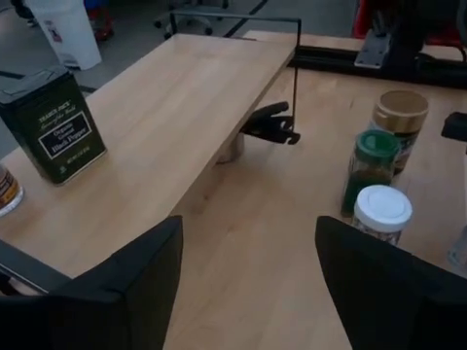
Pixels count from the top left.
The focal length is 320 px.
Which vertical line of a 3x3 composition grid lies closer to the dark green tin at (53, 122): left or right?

left

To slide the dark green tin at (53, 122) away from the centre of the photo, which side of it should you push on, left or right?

right

